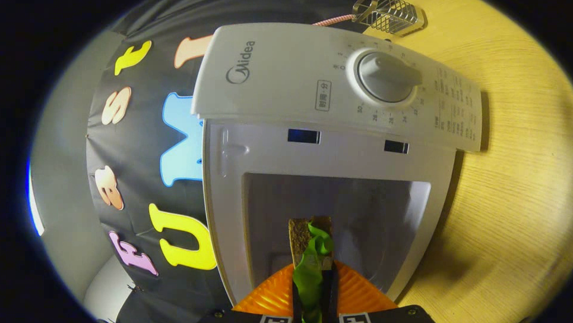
Prompt: Camera-to-spot at (x=376, y=320) range? Use a full sentence.
Response: In camera coordinates, the spot at (x=376, y=320) has a depth of 4.5 centimeters.

Prompt: what is distance of the spot at (x=174, y=274) to the camera
Use a full sentence.
Response: The spot at (x=174, y=274) has a depth from the camera of 63.4 centimeters.

Prompt: Which has the lower depth value, the spot at (x=172, y=234) or the spot at (x=480, y=224)? Use a full sentence.
Response: Checking the spot at (x=172, y=234) against the spot at (x=480, y=224), the one with less depth is the spot at (x=480, y=224).

Prompt: What depth does the camera see the spot at (x=173, y=251) at? Use a full sentence.
Response: Seen from the camera, the spot at (x=173, y=251) lies at a depth of 62.2 centimeters.

Prompt: Find the real distance, not the image one, between the spot at (x=376, y=320) and the spot at (x=173, y=251). Use a full sentence.
Response: The vector from the spot at (x=376, y=320) to the spot at (x=173, y=251) has a length of 84.1 centimeters.

